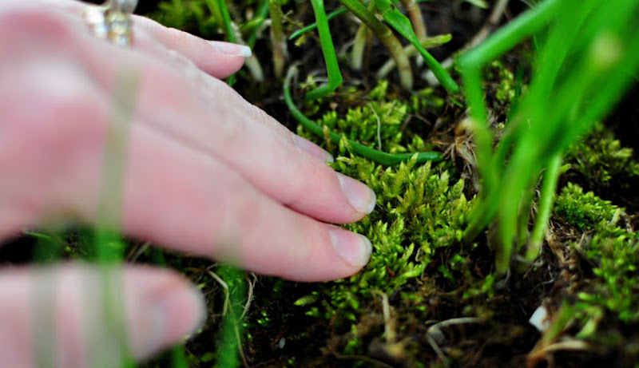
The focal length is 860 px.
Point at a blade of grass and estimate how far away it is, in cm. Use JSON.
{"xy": [352, 144], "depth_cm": 27.0}
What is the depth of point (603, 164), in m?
0.285
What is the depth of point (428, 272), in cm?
24.9
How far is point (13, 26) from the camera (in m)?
0.213
